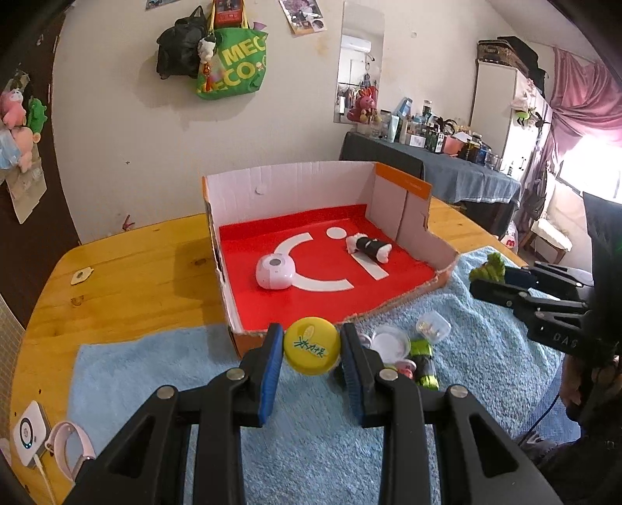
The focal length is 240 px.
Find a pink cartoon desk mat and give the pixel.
Not in the image.

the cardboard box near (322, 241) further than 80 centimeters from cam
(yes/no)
No.

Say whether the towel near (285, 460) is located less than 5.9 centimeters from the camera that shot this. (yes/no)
No.

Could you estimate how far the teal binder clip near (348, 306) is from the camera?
Not found.

